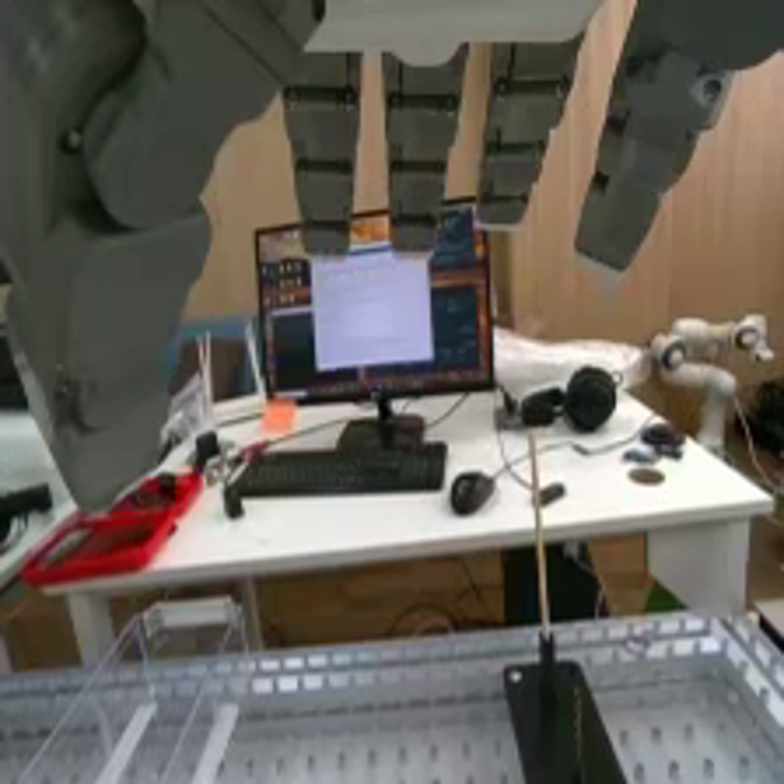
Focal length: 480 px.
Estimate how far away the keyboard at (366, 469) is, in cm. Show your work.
True size ~ 41.6 cm
Endpoints: (242, 474), (442, 466)
Apparent size = sqrt((442 - 242)**2 + (474 - 466)**2) = 200 px
Depth = focal length * true size / apparent size = 480 * 41.6 / 200 = 99.8 cm
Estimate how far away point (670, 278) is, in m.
2.570
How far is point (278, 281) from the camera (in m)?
1.112
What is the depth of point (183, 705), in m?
0.433
